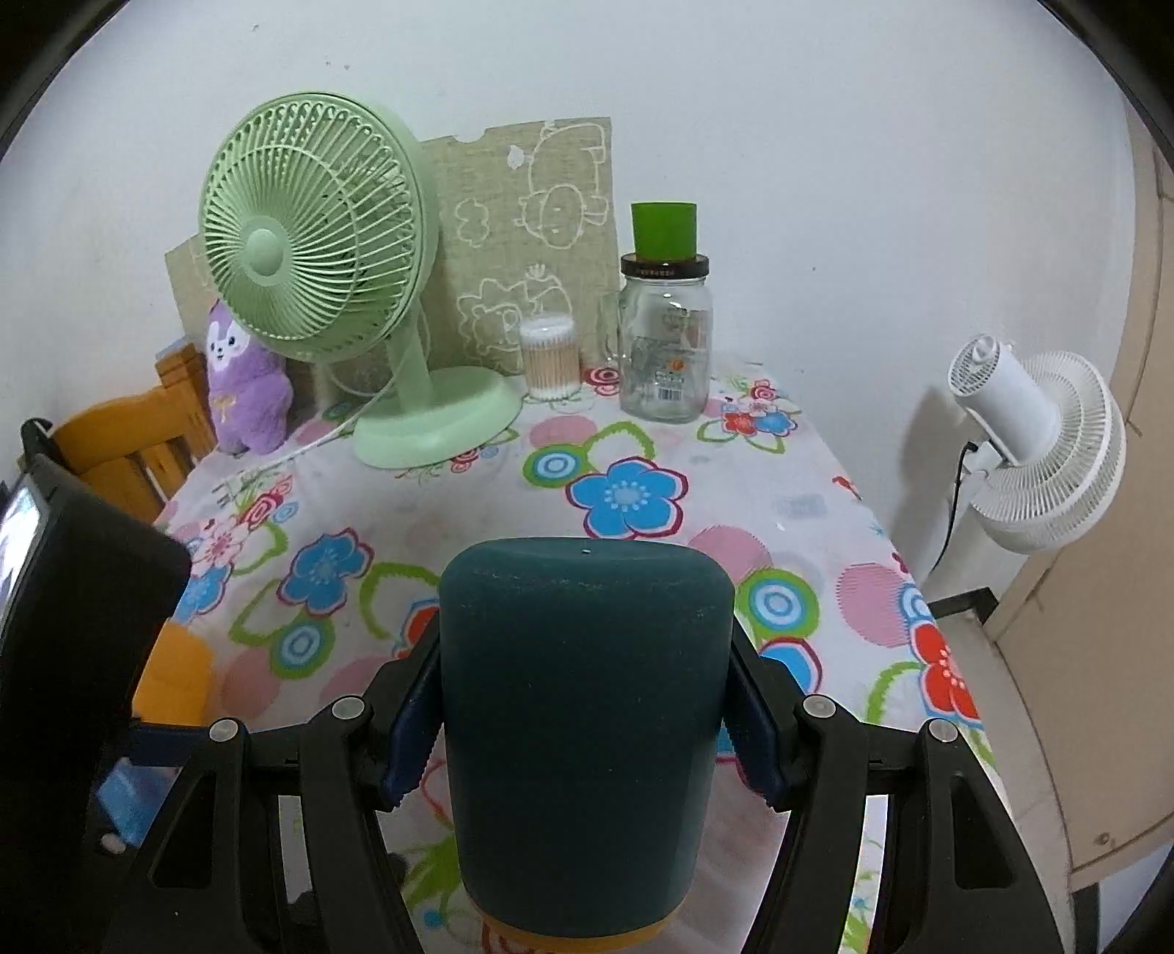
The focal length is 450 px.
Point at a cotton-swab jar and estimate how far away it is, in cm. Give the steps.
Pixel: (549, 358)
Edge pixels: (522, 360), (578, 354)
Apparent span = sqrt((578 - 522)^2 + (360 - 354)^2) = 56 px
True span ≈ 5.5 cm
Distance from the camera = focal length * true span / apparent span = 450 * 5.5 / 56 = 44.2 cm
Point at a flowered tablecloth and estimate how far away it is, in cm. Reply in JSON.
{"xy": [638, 500], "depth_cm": 31.5}
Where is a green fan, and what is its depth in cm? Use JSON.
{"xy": [323, 243], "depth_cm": 21.3}
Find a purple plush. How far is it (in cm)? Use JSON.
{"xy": [242, 382], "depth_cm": 38.8}
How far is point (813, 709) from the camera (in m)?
0.07
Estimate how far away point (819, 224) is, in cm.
39.3
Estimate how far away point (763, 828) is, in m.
0.14
